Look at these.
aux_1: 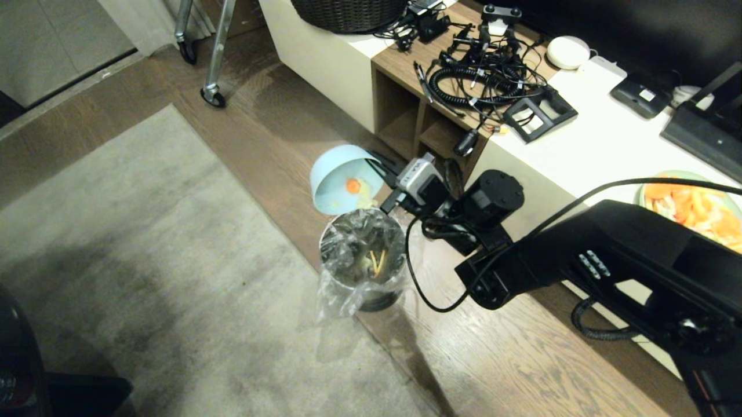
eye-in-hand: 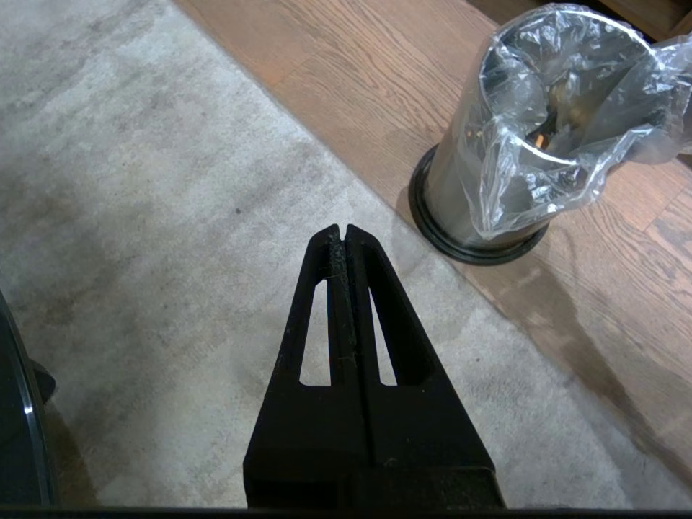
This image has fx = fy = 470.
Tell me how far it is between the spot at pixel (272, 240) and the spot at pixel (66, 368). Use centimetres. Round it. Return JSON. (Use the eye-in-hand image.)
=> {"result_cm": 38}
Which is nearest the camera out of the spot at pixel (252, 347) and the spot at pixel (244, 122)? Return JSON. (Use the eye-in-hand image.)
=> {"result": "spot at pixel (252, 347)"}
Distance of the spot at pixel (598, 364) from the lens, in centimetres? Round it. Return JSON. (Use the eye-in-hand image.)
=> {"result_cm": 75}
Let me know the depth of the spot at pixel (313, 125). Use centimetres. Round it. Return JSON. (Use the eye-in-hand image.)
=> {"result_cm": 85}
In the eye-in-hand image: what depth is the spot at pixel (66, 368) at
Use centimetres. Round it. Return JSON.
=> {"result_cm": 70}
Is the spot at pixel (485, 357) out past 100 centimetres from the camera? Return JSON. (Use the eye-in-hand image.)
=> {"result": false}
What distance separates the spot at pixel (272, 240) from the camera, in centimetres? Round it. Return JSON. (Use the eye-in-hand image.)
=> {"result_cm": 78}
